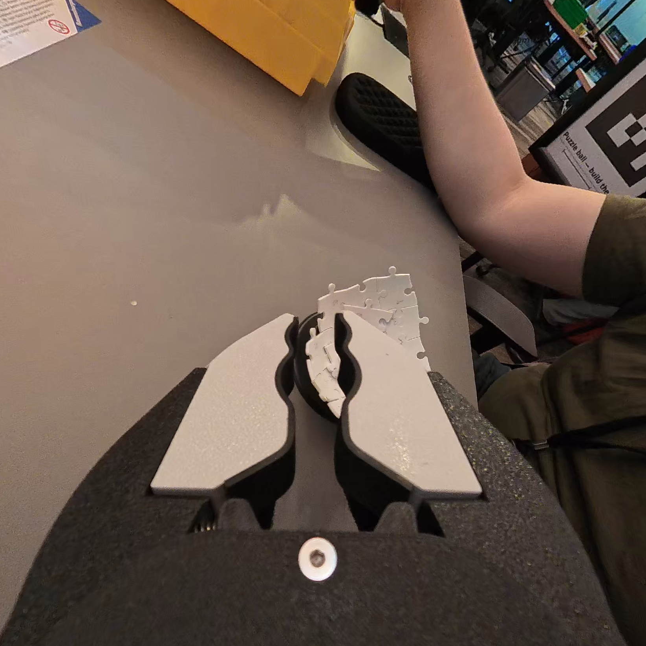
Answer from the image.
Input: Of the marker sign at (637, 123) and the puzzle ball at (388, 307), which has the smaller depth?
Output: The puzzle ball.
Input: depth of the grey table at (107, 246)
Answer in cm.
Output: Roughly 19.0 cm.
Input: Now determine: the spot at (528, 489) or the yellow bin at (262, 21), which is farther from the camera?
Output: The yellow bin at (262, 21).
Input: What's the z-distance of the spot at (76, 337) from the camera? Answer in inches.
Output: Roughly 6.4 in.
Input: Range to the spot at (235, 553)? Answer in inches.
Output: Roughly 1.9 in.
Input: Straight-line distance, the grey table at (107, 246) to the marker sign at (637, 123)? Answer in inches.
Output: Roughly 33.4 in.
